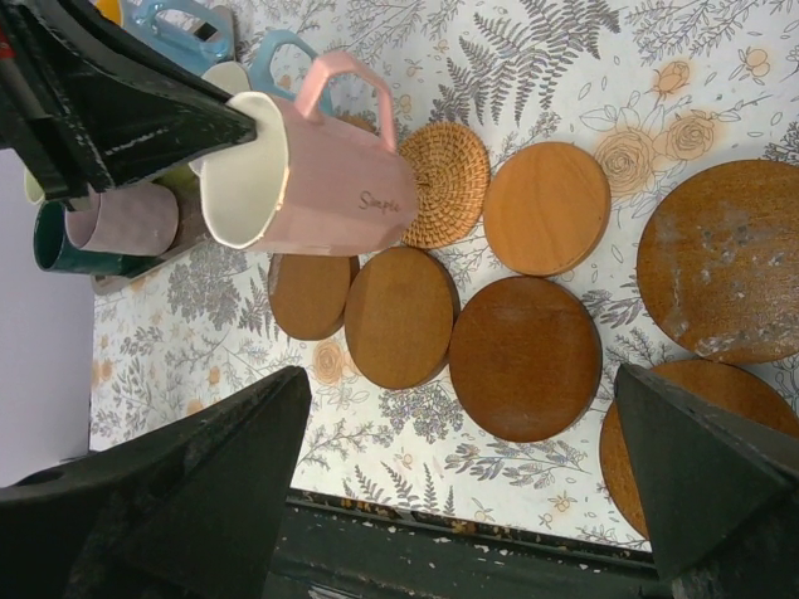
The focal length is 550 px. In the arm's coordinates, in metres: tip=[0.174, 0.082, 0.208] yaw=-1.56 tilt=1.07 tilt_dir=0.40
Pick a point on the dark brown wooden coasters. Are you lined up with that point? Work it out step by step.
Dark brown wooden coasters: at (749, 258)
Going straight down, the gripper lands at: (663, 359)
Gap right in the picture ≈ 0.049 m
Gap up in the picture ≈ 0.053 m
Picture right, in the arm's axes = (cos(yaw), sin(yaw)) = (cos(-1.56), sin(-1.56)) = (0.011, -1.000)
Picture up, in the arm's axes = (-sin(yaw), cos(yaw)) = (1.000, 0.011)
Move = gap right * picture right + gap up * picture up = 0.049 * (0.011, -1.000) + 0.053 * (1.000, 0.011) = (0.054, -0.048) m
Target = tip + move = (0.174, 0.082) + (0.054, -0.048) = (0.228, 0.034) m
Length of the move = sqrt(0.054^2 + (-0.048)^2) = 0.072 m
Lined up (within 0.02 m)? 0.072 >= 0.02, so no
